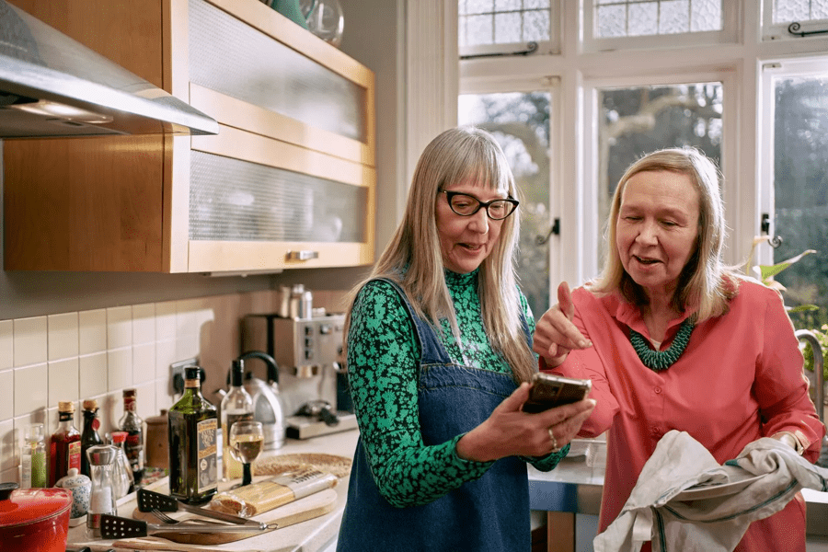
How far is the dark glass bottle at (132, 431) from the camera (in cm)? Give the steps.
Edge pixels: (128, 389), (135, 486)
Physical span ≈ 25.2 cm
Span in the image = √((135 - 128)² + (486 - 389)²) = 97 px
Focal length ≈ 760 px
Distance = focal length × physical span / span in the image = 760 × 25.2 / 97 = 197.4 cm
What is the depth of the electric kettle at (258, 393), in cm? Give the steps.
Edge pixels: (255, 350), (275, 448)
Physical span ≈ 31.7 cm
Span in the image = √((275 - 255)² + (448 - 350)²) = 100 px
Distance = focal length × physical span / span in the image = 760 × 31.7 / 100 = 240.9 cm
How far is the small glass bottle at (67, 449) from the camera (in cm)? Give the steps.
Edge pixels: (66, 401), (63, 476)
Physical span ≈ 17.4 cm
Span in the image = √((66 - 63)² + (476 - 401)²) = 75 px
Distance = focal length × physical span / span in the image = 760 × 17.4 / 75 = 176.3 cm
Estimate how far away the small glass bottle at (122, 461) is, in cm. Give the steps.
Edge pixels: (120, 431), (124, 496)
Physical span ≈ 15.5 cm
Span in the image = √((124 - 120)² + (496 - 431)²) = 65 px
Distance = focal length × physical span / span in the image = 760 × 15.5 / 65 = 181.2 cm
